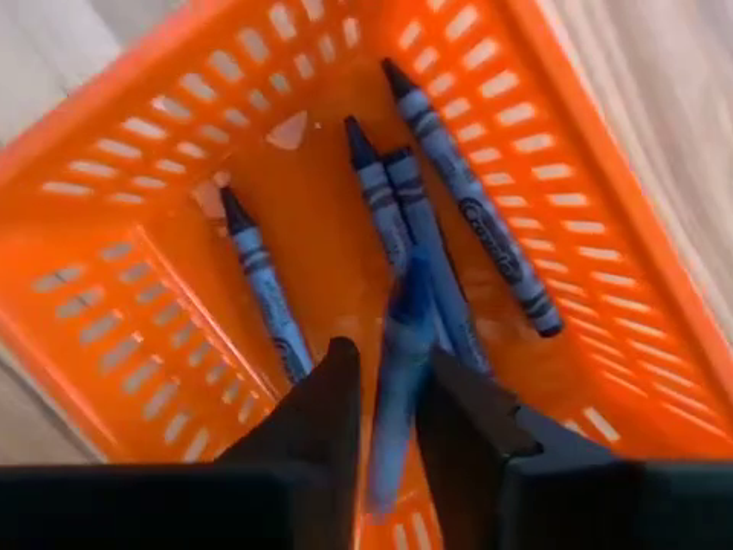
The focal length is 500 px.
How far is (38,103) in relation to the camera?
0.134m

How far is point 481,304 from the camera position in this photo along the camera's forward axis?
152 millimetres

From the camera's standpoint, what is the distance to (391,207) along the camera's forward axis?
13.4 centimetres

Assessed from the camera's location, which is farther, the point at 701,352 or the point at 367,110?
the point at 367,110

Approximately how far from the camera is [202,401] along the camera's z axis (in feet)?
0.422

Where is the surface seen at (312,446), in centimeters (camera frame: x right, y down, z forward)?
(-0.7, 2.1, 6.0)

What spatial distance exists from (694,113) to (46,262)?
174mm

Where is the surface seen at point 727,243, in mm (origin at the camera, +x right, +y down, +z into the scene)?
(110, -10, 154)

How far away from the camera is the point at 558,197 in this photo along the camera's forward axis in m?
0.112

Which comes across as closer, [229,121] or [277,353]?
[229,121]

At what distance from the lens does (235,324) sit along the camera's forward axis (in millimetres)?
149

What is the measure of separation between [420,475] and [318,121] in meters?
0.116

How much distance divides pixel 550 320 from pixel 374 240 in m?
0.056

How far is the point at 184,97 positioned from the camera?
0.316ft

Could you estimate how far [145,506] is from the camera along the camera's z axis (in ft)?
0.110

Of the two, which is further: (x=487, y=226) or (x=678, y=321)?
(x=487, y=226)

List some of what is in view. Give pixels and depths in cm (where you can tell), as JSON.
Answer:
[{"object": "orange basket", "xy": [48, 229], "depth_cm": 10.7}, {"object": "blue crayon", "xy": [400, 355]}]

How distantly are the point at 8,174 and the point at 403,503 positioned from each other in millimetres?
143
